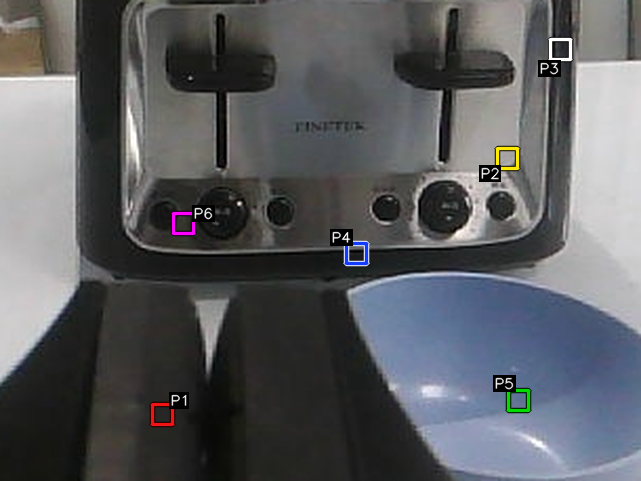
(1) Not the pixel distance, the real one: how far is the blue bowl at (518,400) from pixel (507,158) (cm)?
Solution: ~14.8 cm
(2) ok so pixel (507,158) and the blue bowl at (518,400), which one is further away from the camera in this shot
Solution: Pixel (507,158)
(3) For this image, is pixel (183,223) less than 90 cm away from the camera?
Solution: Yes
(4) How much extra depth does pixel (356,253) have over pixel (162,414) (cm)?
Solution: ~45.2 cm
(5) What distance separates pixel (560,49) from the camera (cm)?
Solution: ~52.5 cm
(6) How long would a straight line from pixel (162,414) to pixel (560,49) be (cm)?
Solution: ~46.6 cm
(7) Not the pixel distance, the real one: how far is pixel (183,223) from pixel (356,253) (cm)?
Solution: ~9.1 cm
